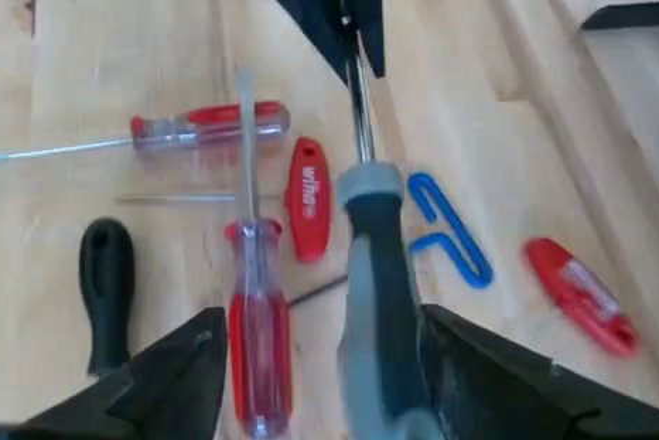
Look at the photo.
[request] Suppose a leash fixed at the camera lets a toy go as far as the grey-and-black handle @ (383, 311) at most. Could the toy get to the blue key @ (448, 225)?
[reply] no
[request] Suppose a sheet of paper hides the photo's right half. Would most of the blue key @ (448, 225) be hidden?
[reply] yes
[request] If a torch held at the camera lights two identical objects, which ends up lit more weakly, the grey-and-black handle @ (383, 311) or the blue key @ (448, 225)?
[reply] the blue key
[request] Which half of the photo could you skip when looking for the blue key @ (448, 225), right or left?
[reply] left
